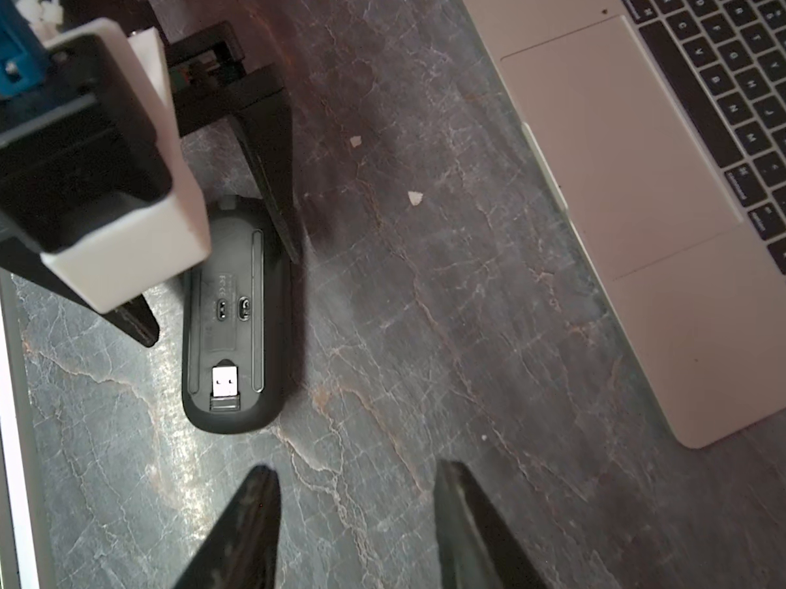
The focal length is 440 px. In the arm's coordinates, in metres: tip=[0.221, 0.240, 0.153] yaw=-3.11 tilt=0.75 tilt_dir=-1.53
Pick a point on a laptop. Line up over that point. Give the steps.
Laptop: at (758, 141)
Where the gripper would land: (357, 426)
Gap right in the picture ~ 0.235 m
Gap up in the picture ~ 0.150 m
Picture right, in the arm's axes = (cos(yaw), sin(yaw)) = (cos(-3.11), sin(-3.11)) = (-1.000, -0.032)
Picture up, in the arm's axes = (-sin(yaw), cos(yaw)) = (0.032, -1.000)
Move = gap right * picture right + gap up * picture up = 0.235 * (-1.000, -0.032) + 0.150 * (0.032, -1.000) = (-0.230, -0.158) m
New position = tip + move = (0.221, 0.240) + (-0.230, -0.158) = (-0.009, 0.082) m
Length of the move = sqrt((-0.230)**2 + (-0.158)**2) = 0.279 m
Already lined up (within 0.02 m)? 0.279 >= 0.02, so no
